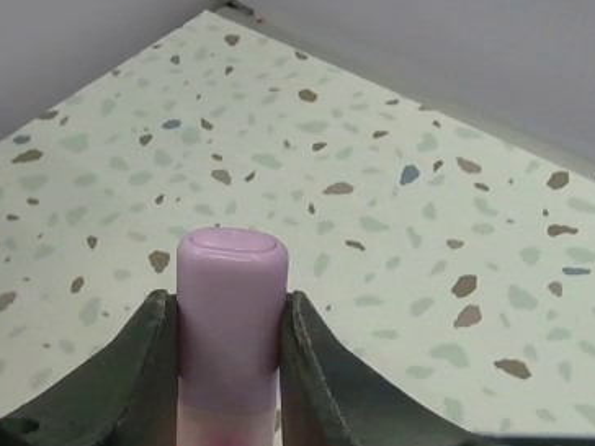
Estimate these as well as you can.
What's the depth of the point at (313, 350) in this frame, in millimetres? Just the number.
108
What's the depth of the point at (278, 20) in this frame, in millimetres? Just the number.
651
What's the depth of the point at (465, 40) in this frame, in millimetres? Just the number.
517
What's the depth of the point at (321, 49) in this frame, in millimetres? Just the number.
607
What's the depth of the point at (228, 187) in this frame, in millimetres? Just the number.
485
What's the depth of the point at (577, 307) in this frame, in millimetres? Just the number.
403
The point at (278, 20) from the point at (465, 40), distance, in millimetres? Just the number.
210
